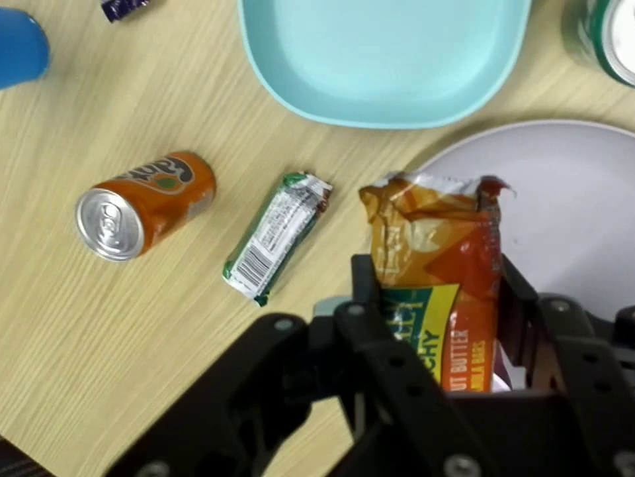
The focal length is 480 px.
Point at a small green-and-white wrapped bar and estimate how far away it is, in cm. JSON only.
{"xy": [274, 239], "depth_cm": 38.8}
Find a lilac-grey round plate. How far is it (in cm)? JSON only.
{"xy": [608, 199], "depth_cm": 34.2}
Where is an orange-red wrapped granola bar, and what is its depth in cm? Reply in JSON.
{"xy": [443, 251], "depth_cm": 14.2}
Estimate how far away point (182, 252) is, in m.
0.451
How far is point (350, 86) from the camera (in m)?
0.362
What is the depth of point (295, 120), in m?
0.381
